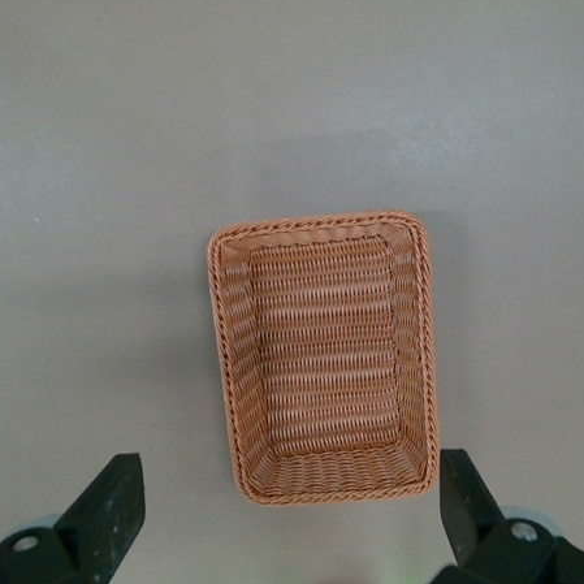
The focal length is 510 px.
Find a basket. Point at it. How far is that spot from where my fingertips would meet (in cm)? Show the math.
Where the fingertips would meet: at (292, 459), depth ≈ 16.4 cm
Basket: at (320, 299), depth ≈ 62.2 cm
Ahead = object depth - fingertip depth = 62.2 - 16.4 = 45.8 cm
Right of the fingertips ≈ 0.4 cm
Down from the fingertips ≈ -3.1 cm
Total distance = √(ahead² + right² + down²) = √(45.8² + 0.4² + (-3.1)²) = 45.9 cm
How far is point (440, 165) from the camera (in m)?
0.594
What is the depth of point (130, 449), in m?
0.664
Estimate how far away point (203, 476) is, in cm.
66.9
